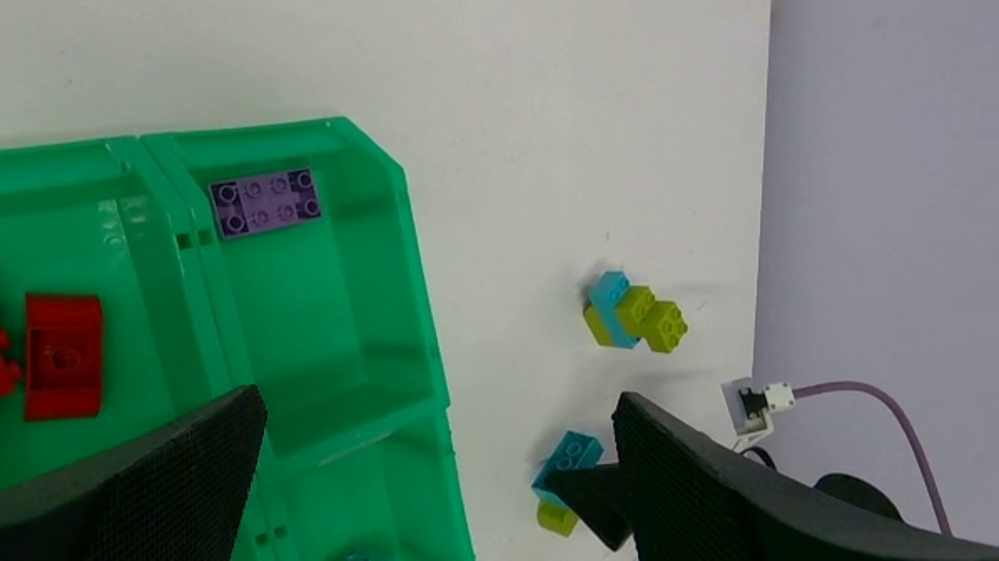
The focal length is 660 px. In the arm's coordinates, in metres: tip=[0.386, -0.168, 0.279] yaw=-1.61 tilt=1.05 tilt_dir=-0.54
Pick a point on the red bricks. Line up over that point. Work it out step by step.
Red bricks: pixel (60, 354)
Spot straight below the gripper: (143, 342)
Error right in the image ~ -0.042 m
Error up in the image ~ -0.004 m
Image right, in the arm's axes = (cos(yaw), sin(yaw)) = (cos(-1.61), sin(-1.61)) = (-0.039, -0.999)
Image up, in the arm's axes = (-sin(yaw), cos(yaw)) = (0.999, -0.039)
Move = error right * image right + error up * image up = -0.042 * (-0.039, -0.999) + (-0.004) * (0.999, -0.039) = (-0.002, 0.042) m
New position = tip + move = (0.386, -0.168) + (-0.002, 0.042) = (0.384, -0.126) m
Distance to move = sqrt((-0.002)**2 + 0.042**2) = 0.042 m
Already lined up (within 0.02 m)? 0.042 >= 0.02, so no
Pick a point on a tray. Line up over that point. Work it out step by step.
Tray: pixel (440, 419)
Spot straight below the gripper: (143, 342)
Error right in the image ~ 0.149 m
Error up in the image ~ -0.046 m
Image right, in the arm's axes = (cos(yaw), sin(yaw)) = (cos(-1.61), sin(-1.61)) = (-0.039, -0.999)
Image up, in the arm's axes = (-sin(yaw), cos(yaw)) = (0.999, -0.039)
Move = error right * image right + error up * image up = 0.149 * (-0.039, -0.999) + (-0.046) * (0.999, -0.039) = (-0.052, -0.147) m
New position = tip + move = (0.386, -0.168) + (-0.052, -0.147) = (0.334, -0.315) m
Distance to move = sqrt((-0.052)**2 + (-0.147)**2) = 0.156 m
Already lined up (within 0.02 m)? 0.156 >= 0.02, so no
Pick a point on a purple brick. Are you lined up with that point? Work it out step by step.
Purple brick: pixel (268, 201)
Spot straight below the gripper: (143, 342)
Error right in the image ~ 0.062 m
Error up in the image ~ 0.080 m
Image right, in the arm's axes = (cos(yaw), sin(yaw)) = (cos(-1.61), sin(-1.61)) = (-0.039, -0.999)
Image up, in the arm's axes = (-sin(yaw), cos(yaw)) = (0.999, -0.039)
Move = error right * image right + error up * image up = 0.062 * (-0.039, -0.999) + 0.080 * (0.999, -0.039) = (0.078, -0.065) m
New position = tip + move = (0.386, -0.168) + (0.078, -0.065) = (0.464, -0.233) m
Distance to move = sqrt(0.078**2 + (-0.065)**2) = 0.102 m
Lined up (within 0.02 m)? 0.102 >= 0.02, so no
